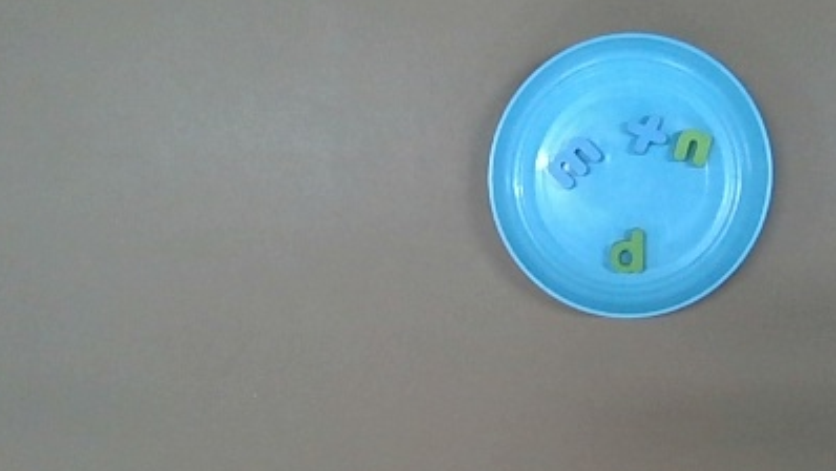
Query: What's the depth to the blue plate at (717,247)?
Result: approximately 588 mm
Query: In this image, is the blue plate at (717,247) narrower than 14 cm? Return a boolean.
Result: false
